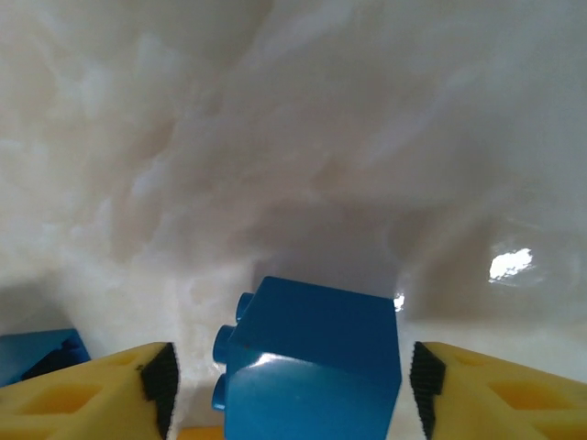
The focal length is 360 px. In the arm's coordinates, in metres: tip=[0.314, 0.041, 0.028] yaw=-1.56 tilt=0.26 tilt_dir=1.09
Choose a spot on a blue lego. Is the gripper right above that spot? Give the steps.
Blue lego: at (310, 353)
Where the gripper would land: (296, 360)
Offset right in the picture: about 0.005 m
Offset up in the picture: about 0.011 m
Picture right, in the arm's axes = (cos(yaw), sin(yaw)) = (cos(-1.56), sin(-1.56)) = (0.011, -1.000)
Picture up, in the arm's axes = (-sin(yaw), cos(yaw)) = (1.000, 0.011)
Move = offset right * picture right + offset up * picture up = 0.005 * (0.011, -1.000) + 0.011 * (1.000, 0.011) = (0.011, -0.005) m
New position = tip + move = (0.314, 0.041) + (0.011, -0.005) = (0.325, 0.036) m
Distance to move = sqrt(0.011^2 + (-0.005)^2) = 0.012 m
Lined up (within 0.02 m)? 0.012 < 0.02, so yes
